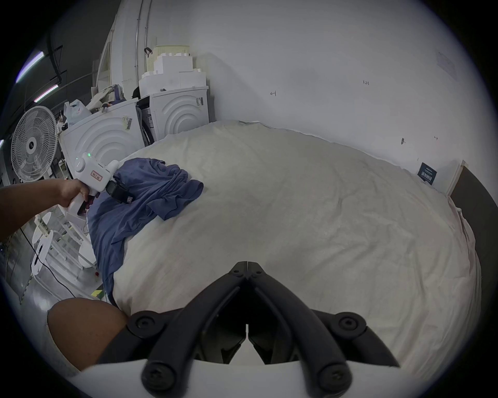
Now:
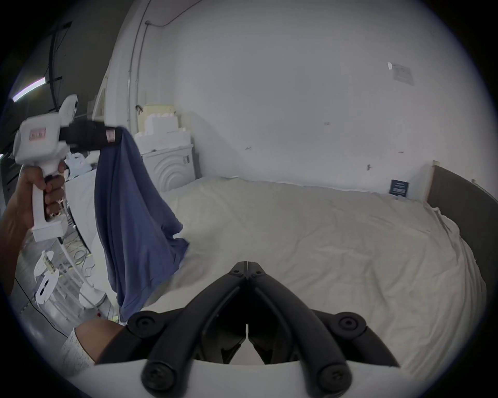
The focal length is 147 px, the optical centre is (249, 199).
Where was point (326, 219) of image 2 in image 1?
[364, 181]
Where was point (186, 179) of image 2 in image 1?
[198, 121]
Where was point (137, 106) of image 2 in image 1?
[146, 49]
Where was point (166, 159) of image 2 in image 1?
[177, 99]
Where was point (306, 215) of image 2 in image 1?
[343, 172]
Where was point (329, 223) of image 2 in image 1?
[368, 187]
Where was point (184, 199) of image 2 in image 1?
[195, 140]
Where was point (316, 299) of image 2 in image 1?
[364, 279]
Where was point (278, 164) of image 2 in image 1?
[306, 114]
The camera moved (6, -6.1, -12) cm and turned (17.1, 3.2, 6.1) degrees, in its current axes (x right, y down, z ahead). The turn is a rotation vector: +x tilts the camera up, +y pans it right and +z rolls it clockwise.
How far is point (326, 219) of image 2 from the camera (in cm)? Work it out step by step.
In image 1: (364, 181)
Lens distortion: too large to triangulate
Depth by eye ≈ 56.9 cm
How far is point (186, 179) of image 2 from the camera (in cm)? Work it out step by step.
In image 1: (198, 121)
Lens distortion: too large to triangulate
Depth by eye ≈ 137.0 cm
